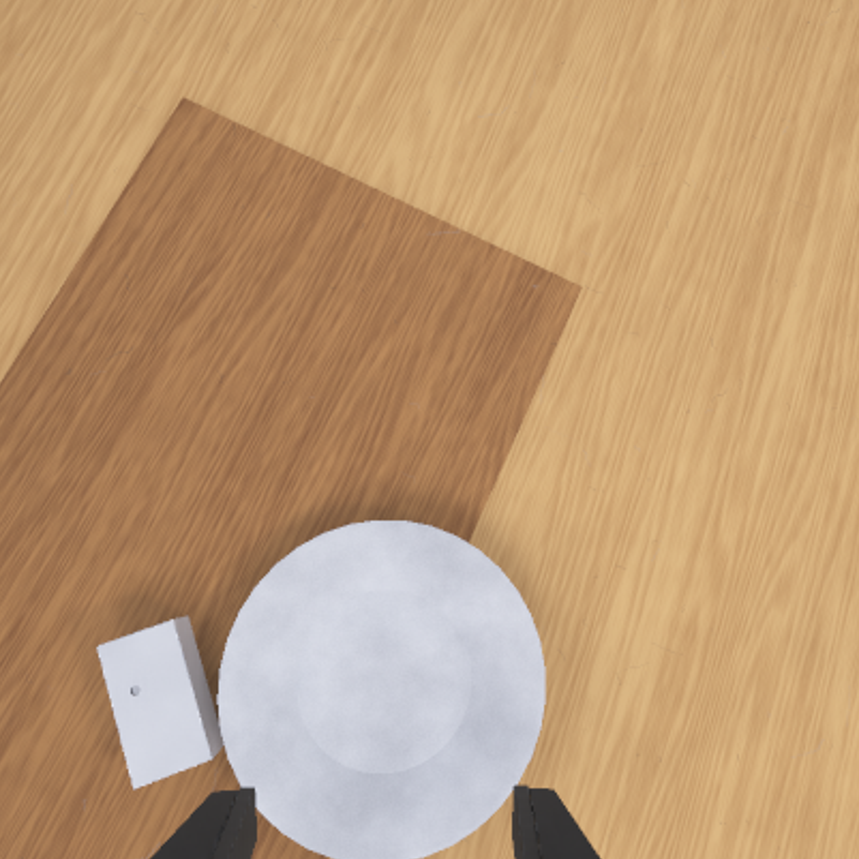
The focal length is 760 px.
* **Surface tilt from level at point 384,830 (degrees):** 31
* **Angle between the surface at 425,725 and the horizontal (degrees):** 0
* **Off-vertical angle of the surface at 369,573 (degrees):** 62
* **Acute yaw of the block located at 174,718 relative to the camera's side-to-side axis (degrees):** 71
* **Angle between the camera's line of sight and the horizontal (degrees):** 78
